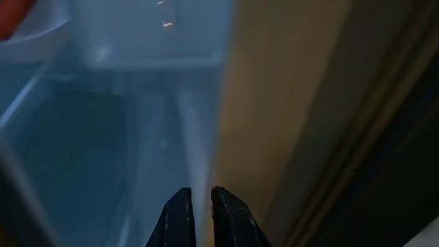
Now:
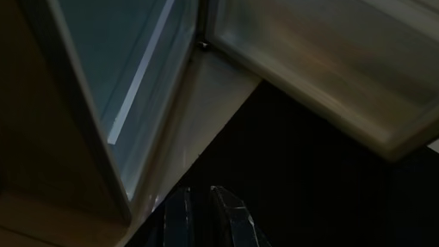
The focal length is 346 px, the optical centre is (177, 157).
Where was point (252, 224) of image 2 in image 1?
on the gripper
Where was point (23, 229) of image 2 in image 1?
out of view
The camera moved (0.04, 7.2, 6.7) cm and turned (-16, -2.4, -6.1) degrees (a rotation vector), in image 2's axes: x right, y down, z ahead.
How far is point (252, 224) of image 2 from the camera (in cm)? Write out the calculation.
Match in image 1: it moves with the camera, so can't triangulate
Depth by eye ~ 8.5 cm
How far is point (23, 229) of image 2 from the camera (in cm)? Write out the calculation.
Match in image 1: out of view, so can't triangulate
Depth by eye ~ 74.1 cm
